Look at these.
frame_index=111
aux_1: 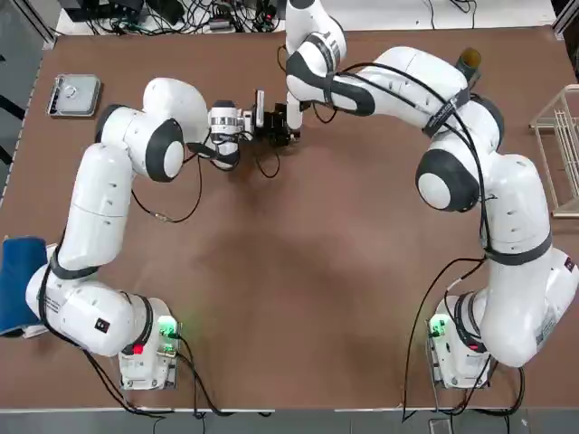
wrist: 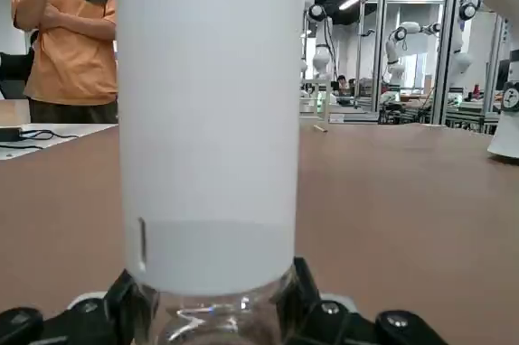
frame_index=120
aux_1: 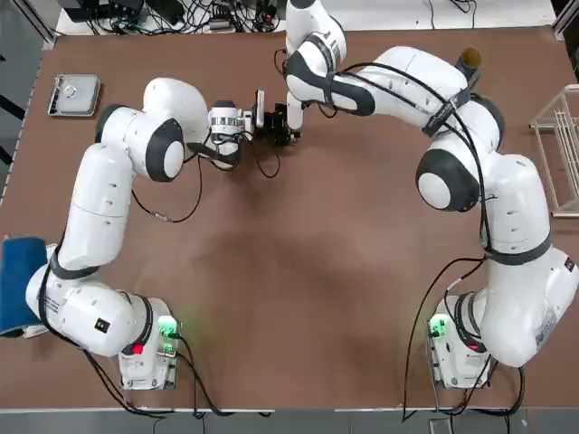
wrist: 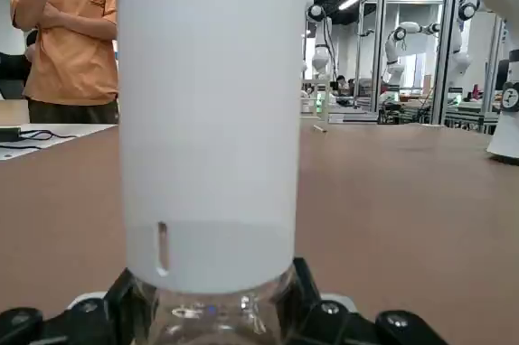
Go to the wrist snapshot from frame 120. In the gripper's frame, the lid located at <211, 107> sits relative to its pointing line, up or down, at 2.8in up.
